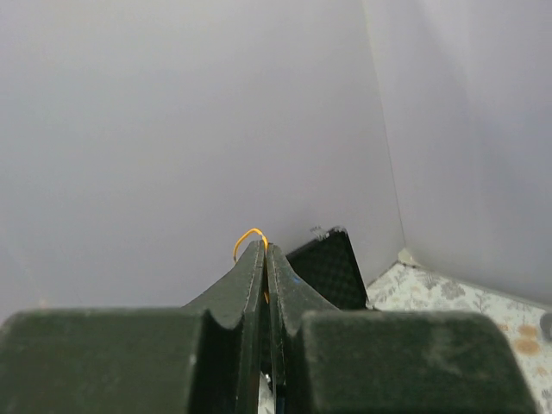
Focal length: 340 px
> i need the depth for the point at (x=283, y=288)
I need it in inches.
3.6
> What depth would a depth sensor at the camera report for the point at (x=239, y=21), in inches?
23.9
> Tell me the distance between the point at (x=283, y=288) and the point at (x=385, y=229). I need it in inches.
35.0
> Please report the distance between the lens and the point at (x=353, y=271). I need it in inches.
30.2
> Determine whether the point at (x=188, y=254) or the point at (x=356, y=212) is closer to the camera.
point at (x=188, y=254)
> Checking: how far is the point at (x=316, y=143) from my camera right now, in inches?
29.2
